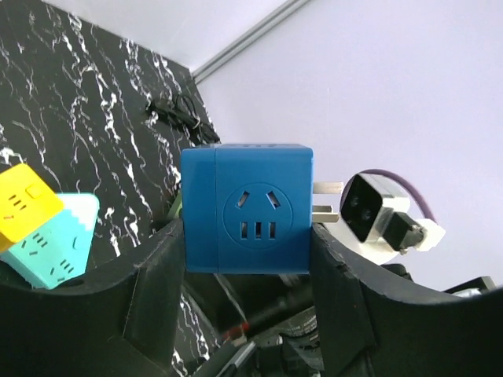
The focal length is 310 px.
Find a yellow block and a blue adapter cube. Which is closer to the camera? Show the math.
Yellow block: pixel (28, 202), depth ≈ 29.4 cm
Blue adapter cube: pixel (247, 192), depth ≈ 13.1 cm
Comparison: 13.1 < 29.4
Closer to the camera: blue adapter cube
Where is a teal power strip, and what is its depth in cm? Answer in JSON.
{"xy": [51, 257], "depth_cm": 34.6}
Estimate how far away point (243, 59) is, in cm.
92.1
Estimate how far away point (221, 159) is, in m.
0.128
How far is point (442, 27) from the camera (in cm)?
70.4
